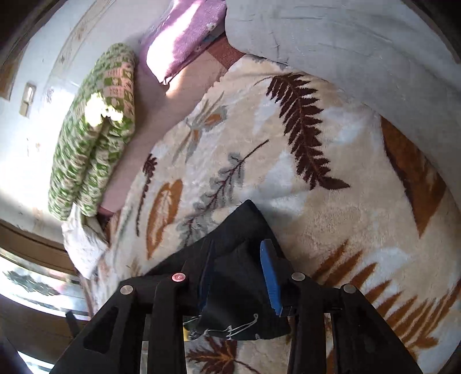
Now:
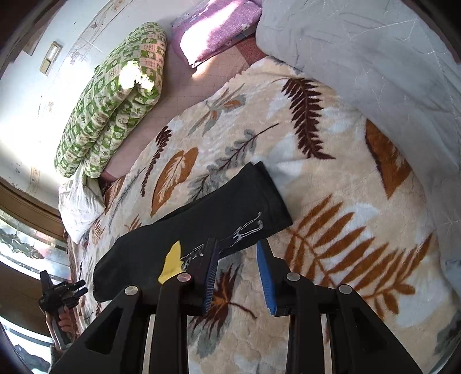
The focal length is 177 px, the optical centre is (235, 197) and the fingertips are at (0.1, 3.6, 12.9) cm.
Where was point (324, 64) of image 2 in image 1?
[315, 50]
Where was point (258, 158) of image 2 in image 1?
[249, 192]
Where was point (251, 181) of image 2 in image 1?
[243, 226]
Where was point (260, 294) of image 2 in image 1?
[265, 355]
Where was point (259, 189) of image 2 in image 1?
[255, 236]
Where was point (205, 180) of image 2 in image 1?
[192, 223]
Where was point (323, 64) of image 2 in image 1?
[313, 50]
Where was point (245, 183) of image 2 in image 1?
[236, 230]
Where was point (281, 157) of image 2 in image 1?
[277, 189]
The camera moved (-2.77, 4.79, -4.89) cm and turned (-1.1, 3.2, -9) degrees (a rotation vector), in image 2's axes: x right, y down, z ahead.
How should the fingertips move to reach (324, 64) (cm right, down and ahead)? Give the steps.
Same point in image 1: (315, 50)
Lens distortion: too large to triangulate
Estimated depth ≈ 16.6 cm
Right of the camera ≈ 12.1 cm
Down from the camera ≈ -18.1 cm
From the fingertips = (right, down, depth) − fingertips = (12.1, -18.1, 16.6) − (0.1, 3.6, 12.9) = (12.0, -21.7, 3.7) cm
Would closing now pinch that exact spot? no
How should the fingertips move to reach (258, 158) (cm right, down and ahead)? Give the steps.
Same point in image 1: (249, 192)
Lens distortion: small
Corrected for the turn = (249, 192) rotated by (1.1, -3.2, 9) degrees = (240, 190)
Disparity in y = 190 − 158 = 32 px
Pixels from centre = 190 − 197 = -7 px
Depth = (focal length × move down − pixels from centre × move ahead) ÷ disparity = (177 × 4.79 − (-7) × (-4.89)) ÷ 32 = (847.83 − 34.23) ÷ 32 = 813.6 ÷ 32 = 25.4 cm
Right of the camera ≈ 3.4 cm
Down from the camera ≈ -5.8 cm
From the fingertips = (right, down, depth) − fingertips = (3.4, -5.8, 25.4) − (0.1, 3.6, 12.9) = (3.3, -9.4, 12.5) cm
Would closing now pinch that exact spot? no
